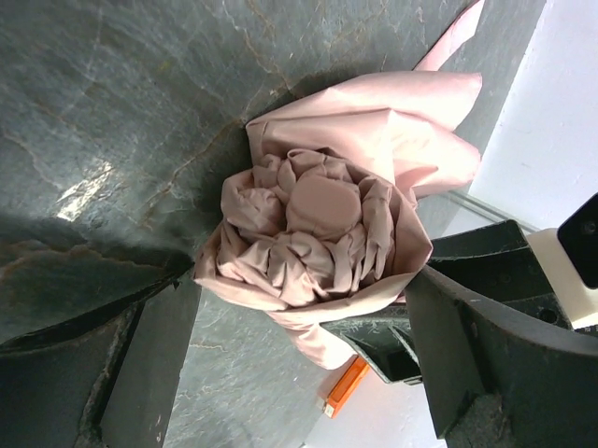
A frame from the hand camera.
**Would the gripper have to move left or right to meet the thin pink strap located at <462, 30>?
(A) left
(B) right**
(B) right

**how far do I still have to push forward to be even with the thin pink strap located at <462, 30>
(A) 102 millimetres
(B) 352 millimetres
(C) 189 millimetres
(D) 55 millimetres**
(C) 189 millimetres

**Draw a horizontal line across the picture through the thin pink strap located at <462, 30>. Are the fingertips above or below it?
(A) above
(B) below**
(B) below

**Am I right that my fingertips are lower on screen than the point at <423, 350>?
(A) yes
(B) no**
(B) no

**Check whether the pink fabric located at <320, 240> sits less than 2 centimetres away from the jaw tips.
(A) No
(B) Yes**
(A) No

